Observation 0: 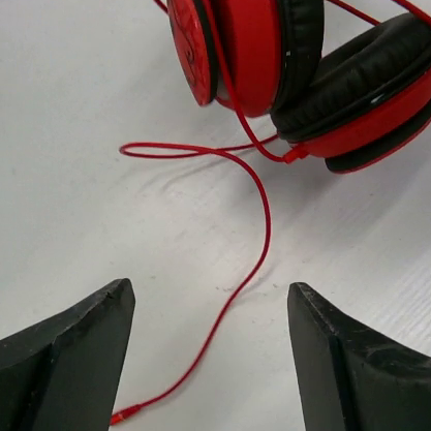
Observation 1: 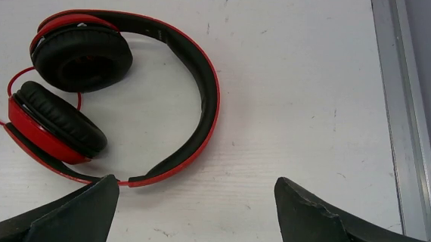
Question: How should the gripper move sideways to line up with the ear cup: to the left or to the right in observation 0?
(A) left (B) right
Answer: B

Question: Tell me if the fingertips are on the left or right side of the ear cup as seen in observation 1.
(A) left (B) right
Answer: B

